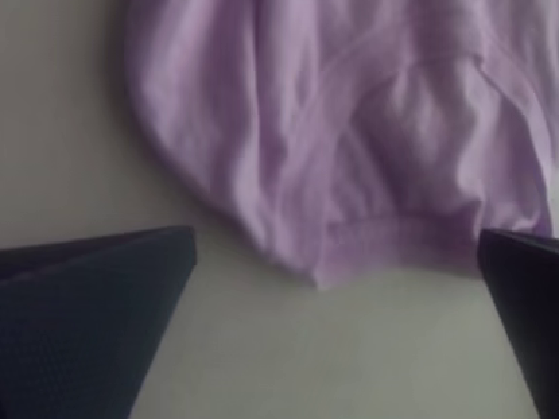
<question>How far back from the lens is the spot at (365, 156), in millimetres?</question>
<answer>Roughly 185 millimetres</answer>
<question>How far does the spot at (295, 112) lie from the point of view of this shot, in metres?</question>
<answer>Roughly 0.167 metres</answer>
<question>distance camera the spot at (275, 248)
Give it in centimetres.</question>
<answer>Roughly 17.0 centimetres</answer>
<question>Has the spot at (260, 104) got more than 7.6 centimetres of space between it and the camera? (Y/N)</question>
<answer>Y</answer>
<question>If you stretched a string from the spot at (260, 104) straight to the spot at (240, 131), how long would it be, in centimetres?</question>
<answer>Roughly 1.3 centimetres</answer>
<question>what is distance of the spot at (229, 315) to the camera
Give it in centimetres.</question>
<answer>Roughly 18.6 centimetres</answer>
